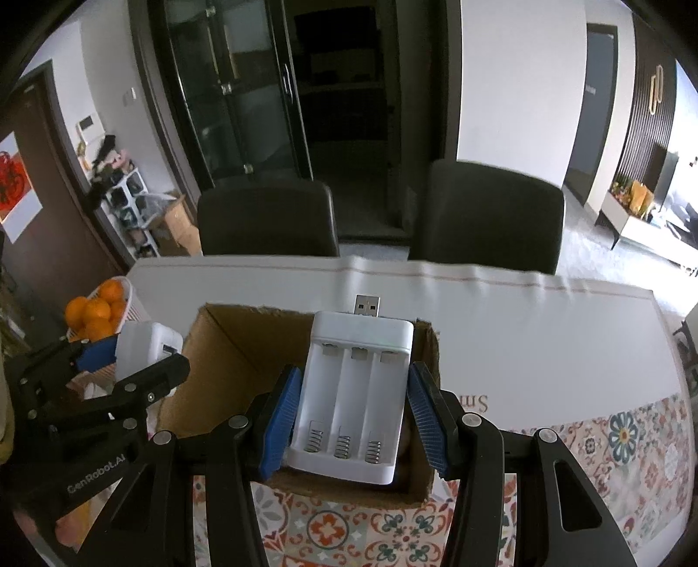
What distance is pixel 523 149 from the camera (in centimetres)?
90.6

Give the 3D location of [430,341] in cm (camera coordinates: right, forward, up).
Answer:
(6.4, 21.5, -3.4)

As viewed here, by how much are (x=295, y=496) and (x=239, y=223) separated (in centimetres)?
53.7

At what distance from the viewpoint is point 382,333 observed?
117mm

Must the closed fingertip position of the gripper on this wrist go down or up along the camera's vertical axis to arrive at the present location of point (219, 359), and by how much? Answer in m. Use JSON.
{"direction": "down", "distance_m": 0.032}

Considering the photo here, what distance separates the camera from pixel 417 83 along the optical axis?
944 mm

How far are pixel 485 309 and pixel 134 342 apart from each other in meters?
0.448

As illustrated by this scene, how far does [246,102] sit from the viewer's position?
3.320 ft

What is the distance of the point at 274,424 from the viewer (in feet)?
0.244

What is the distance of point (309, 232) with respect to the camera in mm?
523

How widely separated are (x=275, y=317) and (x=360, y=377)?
0.151 m

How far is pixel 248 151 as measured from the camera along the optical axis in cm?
125.2

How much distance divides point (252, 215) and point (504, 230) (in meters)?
0.579

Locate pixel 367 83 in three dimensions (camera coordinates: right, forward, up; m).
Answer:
(0.153, 2.102, 2.225)

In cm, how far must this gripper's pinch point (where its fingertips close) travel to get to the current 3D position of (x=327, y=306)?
31.0

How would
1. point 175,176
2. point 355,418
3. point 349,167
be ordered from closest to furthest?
1. point 355,418
2. point 175,176
3. point 349,167

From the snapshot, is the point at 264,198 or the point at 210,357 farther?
the point at 264,198

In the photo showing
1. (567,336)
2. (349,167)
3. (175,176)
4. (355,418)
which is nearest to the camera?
(355,418)

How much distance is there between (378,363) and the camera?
116 mm

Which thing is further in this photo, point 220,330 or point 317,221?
point 317,221

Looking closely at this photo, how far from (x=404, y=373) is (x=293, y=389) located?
4.8 cm

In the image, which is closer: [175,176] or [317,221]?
[317,221]

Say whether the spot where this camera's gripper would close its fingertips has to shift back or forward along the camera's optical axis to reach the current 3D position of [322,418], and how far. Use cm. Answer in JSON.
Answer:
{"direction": "back", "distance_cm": 2.0}

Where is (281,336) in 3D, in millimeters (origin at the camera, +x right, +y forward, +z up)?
(-74, 272, -38)

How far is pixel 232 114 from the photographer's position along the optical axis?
1062 millimetres

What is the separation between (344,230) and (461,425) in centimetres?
170.7

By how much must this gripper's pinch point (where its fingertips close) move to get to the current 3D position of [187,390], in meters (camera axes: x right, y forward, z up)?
(-0.165, 0.090, -0.053)
